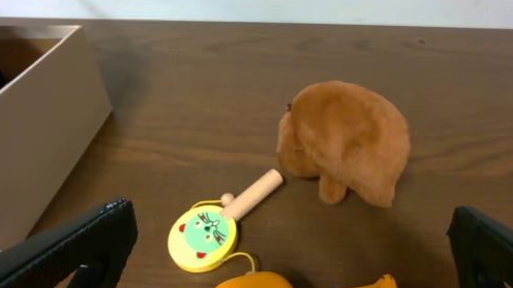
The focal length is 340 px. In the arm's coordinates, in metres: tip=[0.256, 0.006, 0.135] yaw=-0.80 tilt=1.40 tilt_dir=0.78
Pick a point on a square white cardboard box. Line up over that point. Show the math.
Square white cardboard box: pixel (29, 131)
Spot straight below the gripper: below the image
Gap right in the image: about -0.200 m
Gap up in the image: about 0.136 m
Image right, in the arm's axes = (cos(yaw), sin(yaw)) = (cos(-0.80), sin(-0.80)) = (0.697, -0.717)
Image up, in the arm's axes = (-sin(yaw), cos(yaw)) = (0.717, 0.697)
Move = gap right * image right + gap up * image up = -0.200 * (0.697, -0.717) + 0.136 * (0.717, 0.697) = (-0.042, 0.238) m
New position = tip + move = (0.256, 0.006) + (-0.042, 0.238) = (0.214, 0.244) m
Length of the move = sqrt((-0.042)^2 + 0.238^2) = 0.242 m
Lined up before the move (within 0.02 m)? 0.242 >= 0.02, so no
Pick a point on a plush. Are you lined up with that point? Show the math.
Plush: pixel (344, 138)
Spot straight below the gripper: below the image
Gap right in the image: about 0.036 m
Gap up in the image: about 0.131 m
Image right, in the arm's axes = (cos(yaw), sin(yaw)) = (cos(-0.80), sin(-0.80)) = (0.697, -0.717)
Image up, in the arm's axes = (-sin(yaw), cos(yaw)) = (0.717, 0.697)
Move = gap right * image right + gap up * image up = 0.036 * (0.697, -0.717) + 0.131 * (0.717, 0.697) = (0.119, 0.065) m
New position = tip + move = (0.256, 0.006) + (0.119, 0.065) = (0.375, 0.071) m
Length of the move = sqrt(0.119^2 + 0.065^2) = 0.136 m
Lined up (within 0.02 m)? 0.136 >= 0.02, so no
